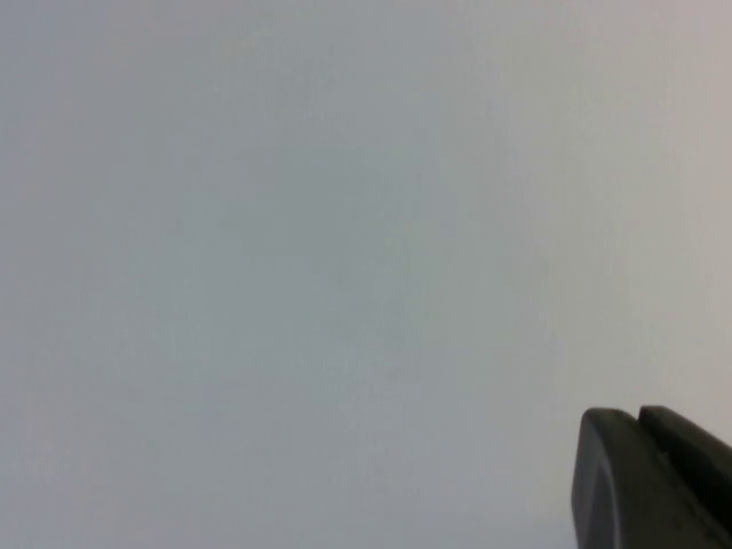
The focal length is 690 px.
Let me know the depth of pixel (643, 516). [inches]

Approximately 3.1 in.

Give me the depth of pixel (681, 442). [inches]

3.8 in, roughly.

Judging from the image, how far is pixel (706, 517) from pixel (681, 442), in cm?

That's roughly 1.9 cm.

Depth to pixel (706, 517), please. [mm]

Roughly 79 mm from the viewpoint.

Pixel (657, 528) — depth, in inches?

Pixel (657, 528) sits about 3.0 in away.

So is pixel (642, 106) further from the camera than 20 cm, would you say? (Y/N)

Y

